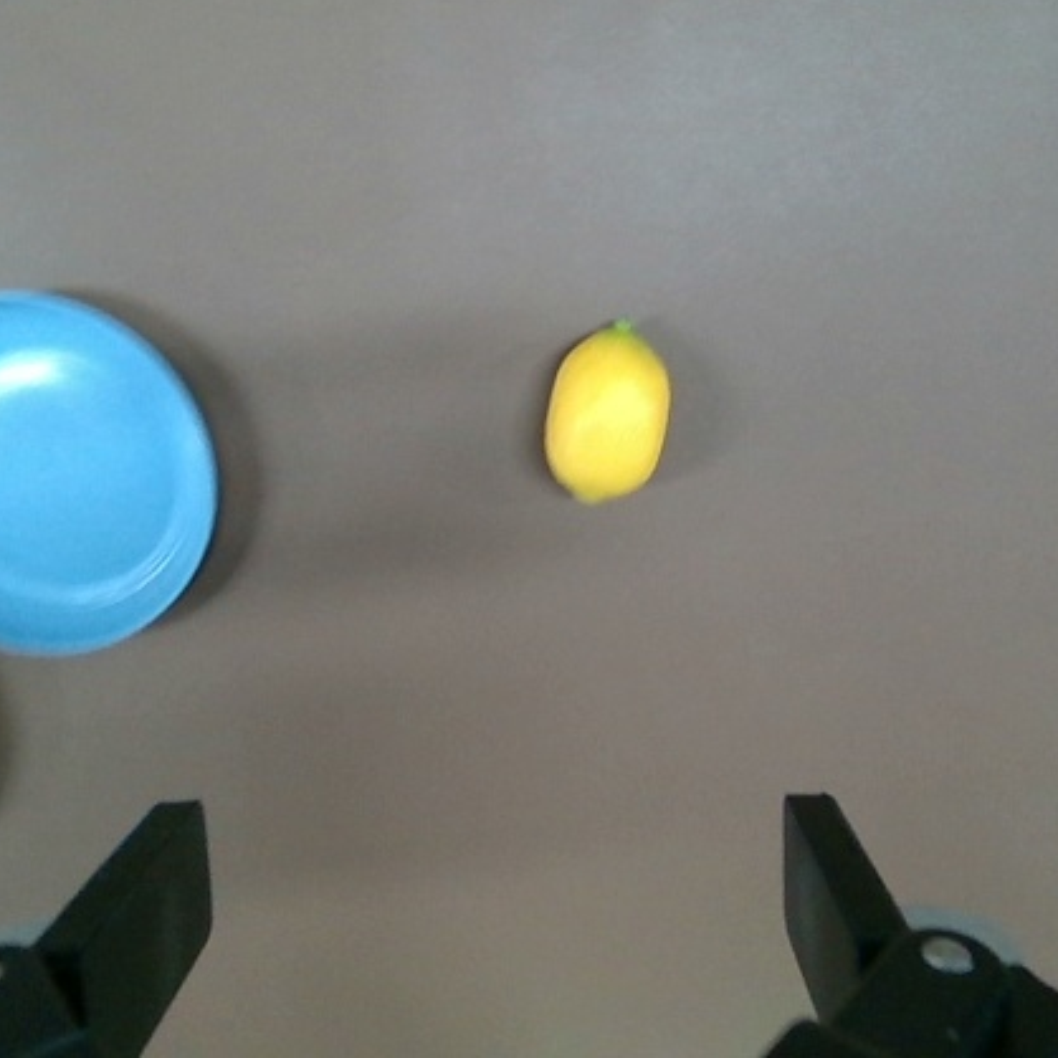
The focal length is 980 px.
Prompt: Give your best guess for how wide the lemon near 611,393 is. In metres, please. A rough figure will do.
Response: 0.06

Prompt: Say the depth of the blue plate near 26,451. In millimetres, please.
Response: 543

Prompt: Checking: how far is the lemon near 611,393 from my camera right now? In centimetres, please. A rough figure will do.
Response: 48

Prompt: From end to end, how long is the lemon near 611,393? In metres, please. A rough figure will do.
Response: 0.10

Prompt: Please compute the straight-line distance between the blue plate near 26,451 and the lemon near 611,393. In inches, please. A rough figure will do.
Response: 13

